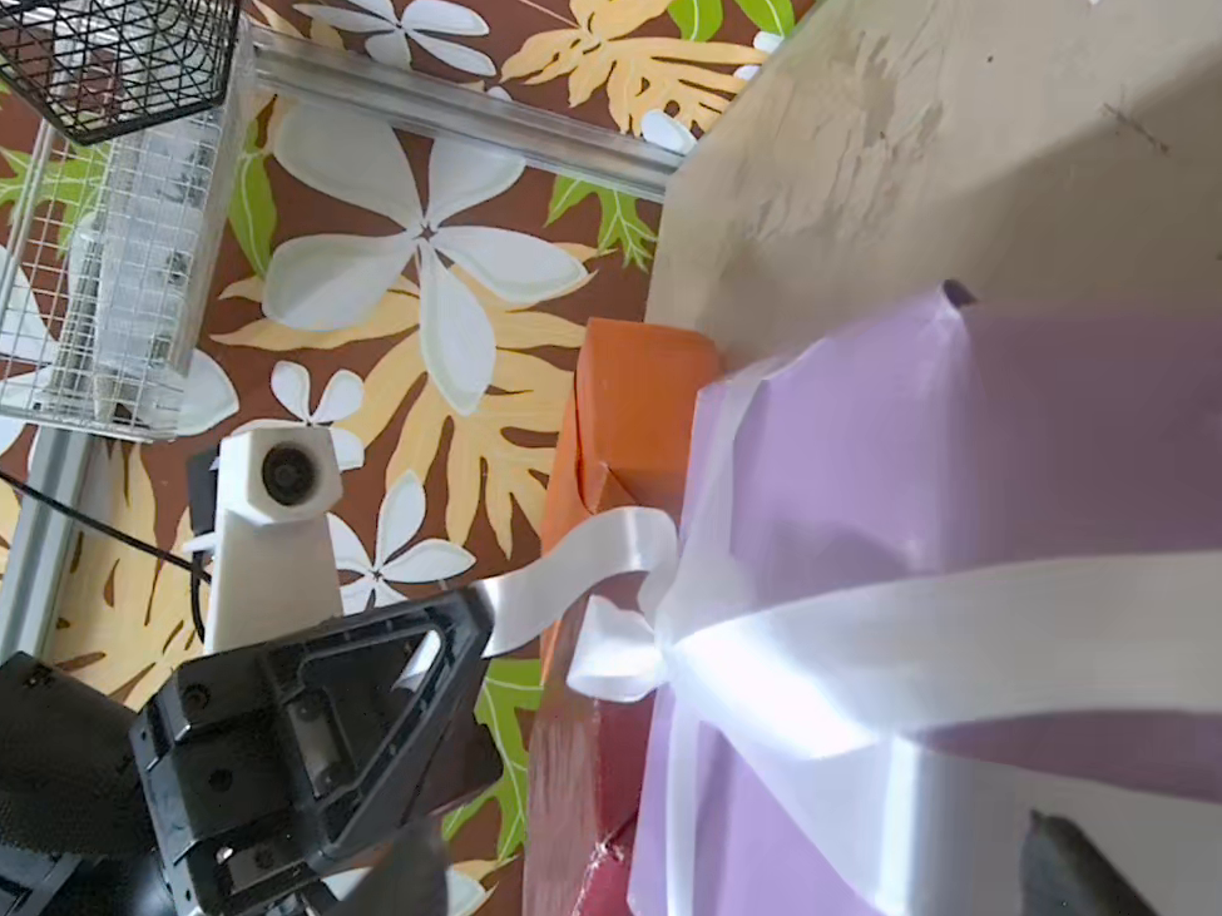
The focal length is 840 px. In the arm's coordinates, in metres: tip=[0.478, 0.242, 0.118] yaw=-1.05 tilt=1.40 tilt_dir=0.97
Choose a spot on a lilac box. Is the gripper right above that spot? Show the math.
Lilac box: at (973, 434)
Where the gripper would land: (1197, 903)
Offset right in the picture ≈ 0.019 m (measured parallel to the ground, though from here the point appears left of the landing spot)
Offset up in the picture ≈ 0.050 m
Picture right, in the arm's axes = (cos(yaw), sin(yaw)) = (cos(-1.05), sin(-1.05)) = (0.498, -0.867)
Picture up, in the arm's axes = (-sin(yaw), cos(yaw)) = (0.867, 0.498)
Move = offset right · picture right + offset up · picture up = 0.019 · (0.498, -0.867) + 0.050 · (0.867, 0.498) = (0.053, 0.008) m
New position = tip + move = (0.478, 0.242) + (0.053, 0.008) = (0.531, 0.250) m
Distance to move = √(0.053² + 0.008²) = 0.054 m
Lined up (within 0.02 m)? 0.054 ≥ 0.02, so no
